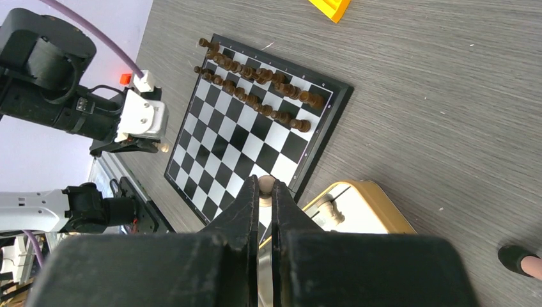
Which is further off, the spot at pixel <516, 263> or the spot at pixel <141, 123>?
Looks like the spot at pixel <141, 123>.
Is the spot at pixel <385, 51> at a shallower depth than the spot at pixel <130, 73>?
Yes.
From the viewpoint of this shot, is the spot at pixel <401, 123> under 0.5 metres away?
Yes.
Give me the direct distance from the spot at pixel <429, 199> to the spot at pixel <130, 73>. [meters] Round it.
The distance is about 0.78 metres.
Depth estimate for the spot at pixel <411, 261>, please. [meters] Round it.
About 0.03 metres.
